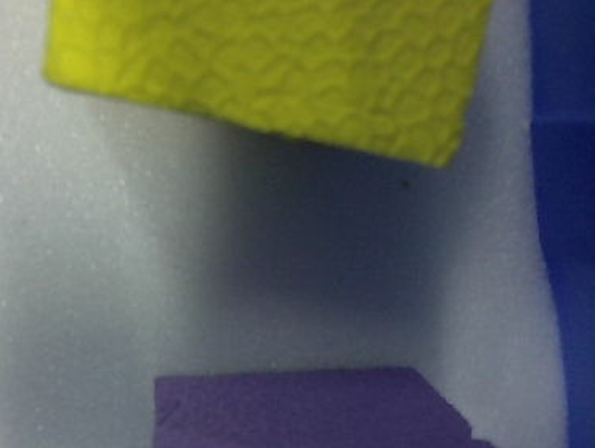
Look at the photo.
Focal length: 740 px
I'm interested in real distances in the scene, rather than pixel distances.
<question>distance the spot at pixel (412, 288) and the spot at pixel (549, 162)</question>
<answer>It's about 0.040 meters.</answer>
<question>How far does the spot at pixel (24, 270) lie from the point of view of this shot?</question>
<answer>Looks like 0.153 meters.</answer>
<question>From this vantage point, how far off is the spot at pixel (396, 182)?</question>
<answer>The spot at pixel (396, 182) sits about 0.166 meters away.</answer>
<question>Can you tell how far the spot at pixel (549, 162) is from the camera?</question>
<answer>0.168 meters.</answer>
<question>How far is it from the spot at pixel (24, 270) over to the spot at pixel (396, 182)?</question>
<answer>About 0.082 meters apart.</answer>
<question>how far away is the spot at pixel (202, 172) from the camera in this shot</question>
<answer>About 0.157 meters.</answer>
